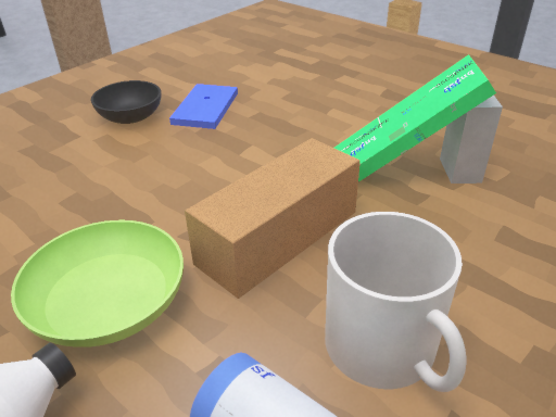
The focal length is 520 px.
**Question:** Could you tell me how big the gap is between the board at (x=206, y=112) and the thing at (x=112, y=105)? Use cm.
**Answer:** 2.2

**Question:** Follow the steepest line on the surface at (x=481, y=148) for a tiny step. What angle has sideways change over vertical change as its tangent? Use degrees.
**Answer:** 0

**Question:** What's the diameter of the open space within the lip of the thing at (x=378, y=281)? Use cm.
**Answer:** 8.2

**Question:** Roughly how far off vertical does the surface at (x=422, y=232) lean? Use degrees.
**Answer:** 1

